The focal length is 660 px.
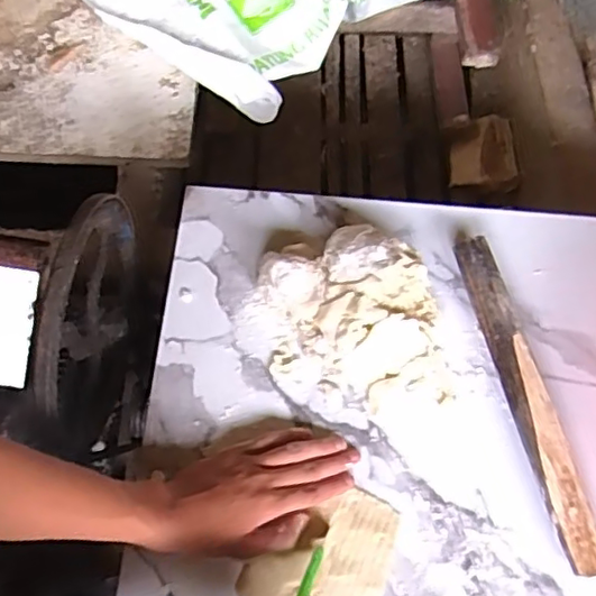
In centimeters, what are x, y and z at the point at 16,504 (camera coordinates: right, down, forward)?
(-17.9, 13.0, 42.4)

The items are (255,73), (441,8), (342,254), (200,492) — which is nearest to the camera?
(200,492)

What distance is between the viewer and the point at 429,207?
27.34 inches

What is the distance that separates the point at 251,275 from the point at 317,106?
621 mm

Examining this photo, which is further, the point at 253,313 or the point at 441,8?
the point at 441,8

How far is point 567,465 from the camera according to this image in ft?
1.941

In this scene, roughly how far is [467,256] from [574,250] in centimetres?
12.7

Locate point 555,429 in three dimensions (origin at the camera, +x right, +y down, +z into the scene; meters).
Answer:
(0.224, 0.113, 0.597)

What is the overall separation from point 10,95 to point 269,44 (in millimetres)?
397

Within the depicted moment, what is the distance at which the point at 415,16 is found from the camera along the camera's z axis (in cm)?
108.9

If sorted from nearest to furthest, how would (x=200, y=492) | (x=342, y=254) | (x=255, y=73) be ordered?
(x=200, y=492) → (x=342, y=254) → (x=255, y=73)

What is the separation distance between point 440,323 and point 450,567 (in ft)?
0.696

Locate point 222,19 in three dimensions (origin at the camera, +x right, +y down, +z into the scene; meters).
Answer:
(-0.111, -0.413, 0.945)

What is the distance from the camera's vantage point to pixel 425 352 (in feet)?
2.089

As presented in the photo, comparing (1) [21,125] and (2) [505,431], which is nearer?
(2) [505,431]

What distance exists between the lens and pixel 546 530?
0.592 meters

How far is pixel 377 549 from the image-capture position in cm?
57.6

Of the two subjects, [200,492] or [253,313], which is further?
[253,313]

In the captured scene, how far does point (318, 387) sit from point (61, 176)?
56.0 centimetres

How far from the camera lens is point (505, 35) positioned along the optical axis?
1.160 meters

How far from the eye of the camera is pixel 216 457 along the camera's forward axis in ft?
1.927

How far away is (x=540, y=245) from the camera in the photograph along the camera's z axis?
0.688 meters

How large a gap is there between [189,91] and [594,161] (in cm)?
60.7
